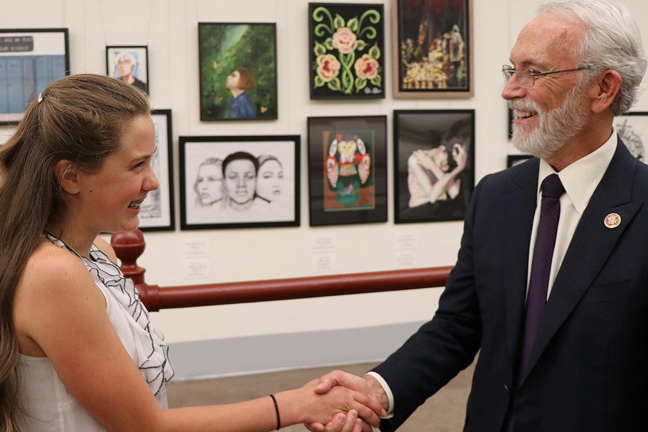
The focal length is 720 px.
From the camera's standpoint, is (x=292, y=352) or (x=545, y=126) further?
(x=292, y=352)

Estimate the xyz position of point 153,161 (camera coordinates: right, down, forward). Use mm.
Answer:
(-1244, -399, 5263)

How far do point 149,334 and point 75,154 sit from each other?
1.58ft

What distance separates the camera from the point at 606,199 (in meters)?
1.80

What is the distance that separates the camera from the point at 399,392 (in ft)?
7.48

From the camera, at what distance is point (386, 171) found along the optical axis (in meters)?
5.78

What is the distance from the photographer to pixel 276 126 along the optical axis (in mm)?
5523

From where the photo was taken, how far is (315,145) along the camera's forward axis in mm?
5565

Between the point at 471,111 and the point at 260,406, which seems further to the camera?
the point at 471,111

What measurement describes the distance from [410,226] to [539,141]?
402 centimetres

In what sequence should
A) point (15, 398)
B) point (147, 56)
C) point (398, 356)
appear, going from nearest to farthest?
point (15, 398), point (398, 356), point (147, 56)

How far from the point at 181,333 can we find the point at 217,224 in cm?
89

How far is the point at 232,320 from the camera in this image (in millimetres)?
5655

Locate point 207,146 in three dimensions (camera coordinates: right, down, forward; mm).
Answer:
(-872, -524, 5394)

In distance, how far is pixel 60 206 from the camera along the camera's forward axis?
1709mm

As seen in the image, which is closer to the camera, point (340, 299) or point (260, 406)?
point (260, 406)

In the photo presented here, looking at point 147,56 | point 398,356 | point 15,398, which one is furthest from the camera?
point 147,56

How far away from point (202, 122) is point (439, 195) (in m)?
2.00

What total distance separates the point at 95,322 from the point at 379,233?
4370mm

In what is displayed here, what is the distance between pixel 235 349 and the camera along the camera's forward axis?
5.64 meters

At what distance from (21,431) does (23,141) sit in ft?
2.19

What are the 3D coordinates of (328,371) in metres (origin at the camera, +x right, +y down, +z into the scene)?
(0.03, 1.12, 5.27)

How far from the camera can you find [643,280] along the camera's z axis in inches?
66.4
